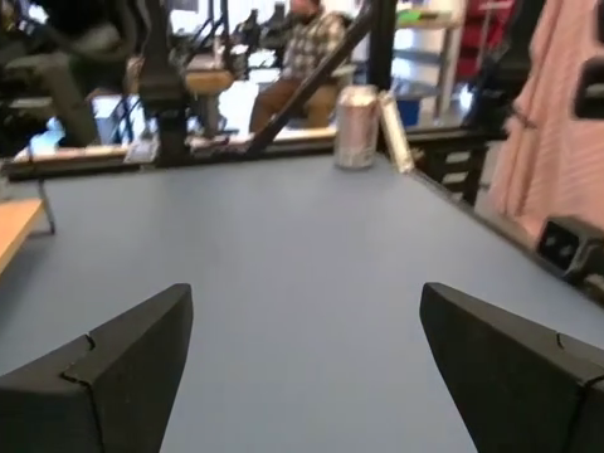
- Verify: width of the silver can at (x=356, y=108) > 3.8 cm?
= Yes
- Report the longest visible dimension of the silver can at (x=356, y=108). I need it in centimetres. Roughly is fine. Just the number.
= 13
